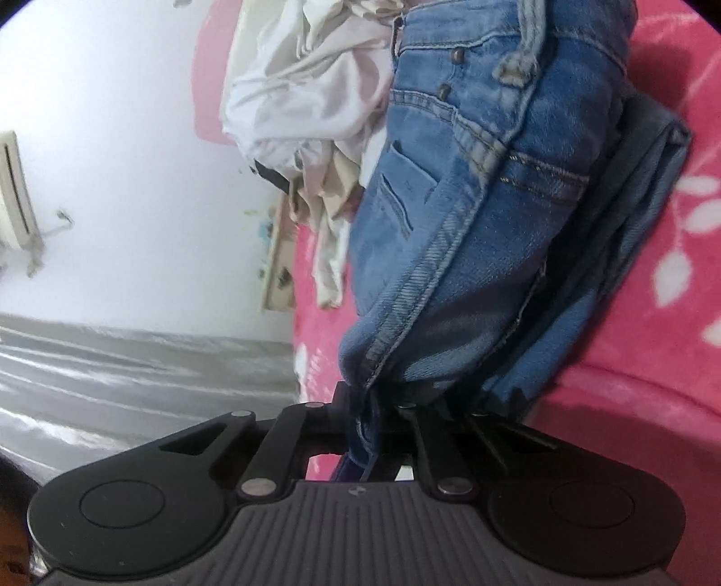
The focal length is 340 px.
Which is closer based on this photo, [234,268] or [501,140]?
[501,140]

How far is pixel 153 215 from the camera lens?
1.394 m

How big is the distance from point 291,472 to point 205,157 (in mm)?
1594

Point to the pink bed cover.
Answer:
(653, 406)

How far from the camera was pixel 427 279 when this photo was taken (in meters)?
0.097

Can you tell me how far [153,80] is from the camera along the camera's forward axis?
93.9 cm

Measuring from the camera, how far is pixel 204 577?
3.2cm

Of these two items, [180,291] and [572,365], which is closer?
[572,365]

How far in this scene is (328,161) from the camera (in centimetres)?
43.3

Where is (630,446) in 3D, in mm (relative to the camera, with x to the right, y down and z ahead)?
(104, 52, 90)

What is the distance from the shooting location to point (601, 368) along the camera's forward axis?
0.363 ft

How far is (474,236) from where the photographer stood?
9.2cm

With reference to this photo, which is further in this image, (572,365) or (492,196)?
(572,365)

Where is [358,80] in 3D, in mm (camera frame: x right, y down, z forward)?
(-2, -276, 335)

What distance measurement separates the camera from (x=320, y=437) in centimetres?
9.1

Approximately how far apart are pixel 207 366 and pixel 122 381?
455mm

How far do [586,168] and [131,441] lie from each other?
1620mm

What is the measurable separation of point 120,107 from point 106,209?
53.6 centimetres
